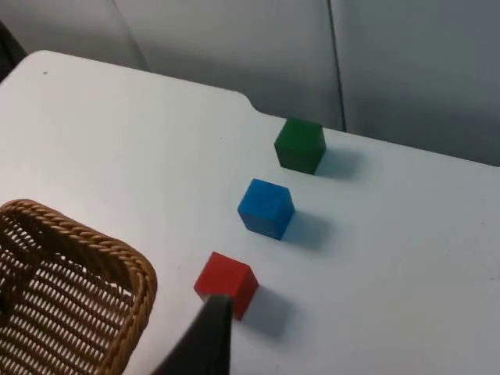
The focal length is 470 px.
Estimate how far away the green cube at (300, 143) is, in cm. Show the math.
True size ≈ 6.7 cm
Edge pixels: (293, 170), (306, 121)
Size in pixels = √((306 − 293)² + (170 − 121)²) = 51 px
Depth = focal length × true size ÷ size in pixels = 470 × 6.7 ÷ 51 = 61.7 cm
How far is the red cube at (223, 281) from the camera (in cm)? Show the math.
True size ≈ 6.5 cm
Edge pixels: (203, 270), (251, 297)
Size in pixels = √((251 − 203)² + (297 − 270)²) = 55 px
Depth = focal length × true size ÷ size in pixels = 470 × 6.5 ÷ 55 = 55.5 cm
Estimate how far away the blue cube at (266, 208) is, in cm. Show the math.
True size ≈ 6.5 cm
Edge pixels: (258, 233), (274, 185)
Size in pixels = √((274 − 258)² + (233 − 185)²) = 51 px
Depth = focal length × true size ÷ size in pixels = 470 × 6.5 ÷ 51 = 59.9 cm
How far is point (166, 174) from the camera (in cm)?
70.4
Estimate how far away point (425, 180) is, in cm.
59.6
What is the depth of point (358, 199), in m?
0.602
